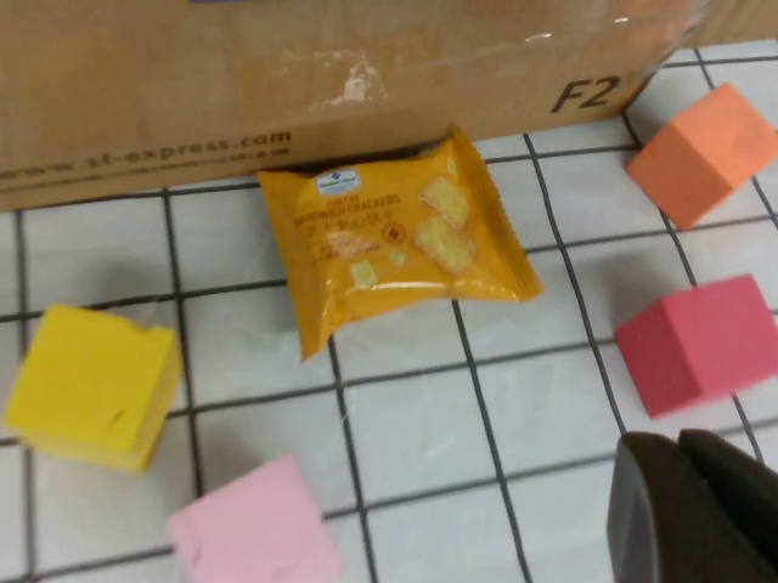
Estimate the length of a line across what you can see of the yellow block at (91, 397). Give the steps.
Physical span ≈ 4.3 cm
Endpoints: (77, 459), (110, 314)
Span in the image = √((110 − 77)² + (459 − 314)²) = 149 px
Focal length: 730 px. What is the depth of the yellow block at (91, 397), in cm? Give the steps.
Depth = focal length × physical span ÷ span in the image = 730 × 4.3 ÷ 149 = 21.1 cm
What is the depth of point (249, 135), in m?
0.240
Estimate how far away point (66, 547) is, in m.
0.212
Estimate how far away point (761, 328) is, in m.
0.238
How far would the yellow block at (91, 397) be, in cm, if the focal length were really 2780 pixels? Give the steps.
Depth = focal length × physical span ÷ span in the image = 2780 × 4.3 ÷ 149 = 80.2 cm
